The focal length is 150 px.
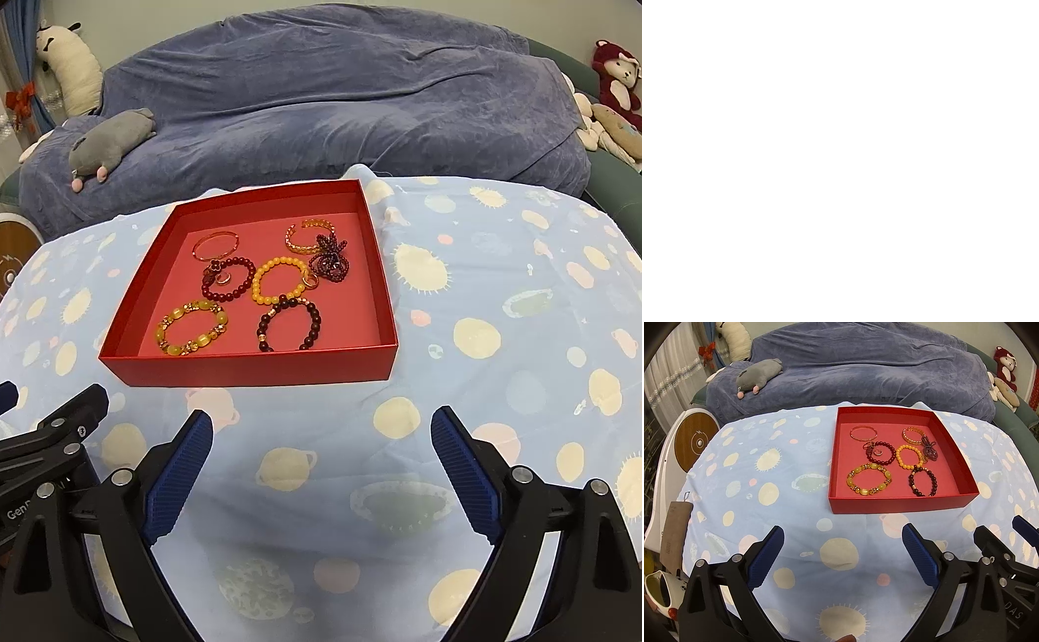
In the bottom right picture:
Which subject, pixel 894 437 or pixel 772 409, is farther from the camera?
pixel 772 409

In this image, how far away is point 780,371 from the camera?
0.93 metres

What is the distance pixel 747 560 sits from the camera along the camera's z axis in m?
0.06

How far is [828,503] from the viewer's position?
24.0cm

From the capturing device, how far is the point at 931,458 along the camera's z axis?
0.27 m

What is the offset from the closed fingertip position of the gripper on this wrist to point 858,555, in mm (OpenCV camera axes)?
(23, 66, 59)

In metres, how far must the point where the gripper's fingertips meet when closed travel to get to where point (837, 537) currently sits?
0.09

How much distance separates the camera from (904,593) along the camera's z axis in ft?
0.49

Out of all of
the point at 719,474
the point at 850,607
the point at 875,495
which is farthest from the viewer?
the point at 719,474

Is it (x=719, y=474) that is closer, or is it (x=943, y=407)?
(x=719, y=474)

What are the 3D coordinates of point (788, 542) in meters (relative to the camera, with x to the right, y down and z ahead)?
(-0.080, 0.091, 0.205)

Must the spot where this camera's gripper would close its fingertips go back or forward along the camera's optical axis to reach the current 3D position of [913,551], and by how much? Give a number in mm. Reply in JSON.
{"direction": "back", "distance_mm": 46}

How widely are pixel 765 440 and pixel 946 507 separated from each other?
425 mm

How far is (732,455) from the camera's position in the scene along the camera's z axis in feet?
1.10

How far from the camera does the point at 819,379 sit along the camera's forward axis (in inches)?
29.57

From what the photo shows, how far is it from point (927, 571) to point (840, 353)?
131.4 centimetres

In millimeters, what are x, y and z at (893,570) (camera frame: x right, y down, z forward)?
(70, 120, 174)

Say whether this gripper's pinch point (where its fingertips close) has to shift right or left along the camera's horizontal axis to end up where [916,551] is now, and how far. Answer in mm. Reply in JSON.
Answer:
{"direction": "right", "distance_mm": 47}

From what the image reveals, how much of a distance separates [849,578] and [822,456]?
22.3 cm

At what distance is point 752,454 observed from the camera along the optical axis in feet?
1.07

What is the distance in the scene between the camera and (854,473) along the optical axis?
0.26 metres

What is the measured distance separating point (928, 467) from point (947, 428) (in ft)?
0.66

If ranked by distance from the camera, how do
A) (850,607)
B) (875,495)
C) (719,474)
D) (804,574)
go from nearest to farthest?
1. (850,607)
2. (804,574)
3. (875,495)
4. (719,474)

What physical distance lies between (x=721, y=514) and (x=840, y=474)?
10.23 inches

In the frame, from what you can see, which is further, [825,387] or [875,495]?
[825,387]

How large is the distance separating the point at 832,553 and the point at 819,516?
0.06 metres

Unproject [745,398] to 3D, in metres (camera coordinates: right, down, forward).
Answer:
(-0.666, -0.577, 0.768)
